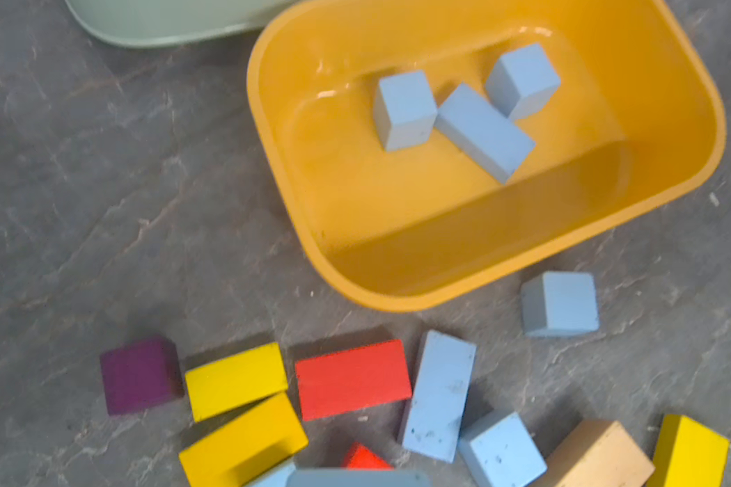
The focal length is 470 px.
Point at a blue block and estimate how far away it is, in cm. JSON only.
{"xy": [432, 419], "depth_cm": 24.9}
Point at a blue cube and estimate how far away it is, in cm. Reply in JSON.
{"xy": [525, 80], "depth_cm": 28.8}
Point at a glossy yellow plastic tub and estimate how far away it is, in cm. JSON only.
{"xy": [409, 225], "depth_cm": 28.8}
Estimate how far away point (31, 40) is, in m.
0.298
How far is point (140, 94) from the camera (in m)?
0.296
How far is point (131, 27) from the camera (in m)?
0.270
